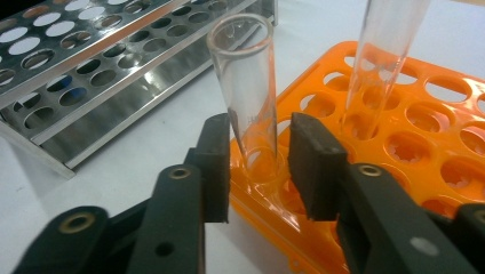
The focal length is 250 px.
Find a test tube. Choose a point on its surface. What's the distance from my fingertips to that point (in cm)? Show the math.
Where the fingertips would meet: pixel (261, 151), depth ~ 11.2 cm
Test tube: pixel (395, 16), depth ~ 6.5 cm
Ahead = object depth - fingertip depth = 6.5 - 11.2 = -4.7 cm
Right of the fingertips ~ 3.1 cm
Down from the fingertips ~ -3.8 cm
Total distance = sqrt(ahead**2 + right**2 + down**2) = sqrt((-4.7)**2 + 3.1**2 + (-3.8)**2) = 6.8 cm
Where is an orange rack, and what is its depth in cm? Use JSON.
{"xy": [427, 145], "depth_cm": 10.6}
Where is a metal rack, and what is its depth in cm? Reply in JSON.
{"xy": [146, 50], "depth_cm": 18.3}
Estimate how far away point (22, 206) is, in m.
0.17
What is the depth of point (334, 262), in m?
0.09
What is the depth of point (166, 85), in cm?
20.5
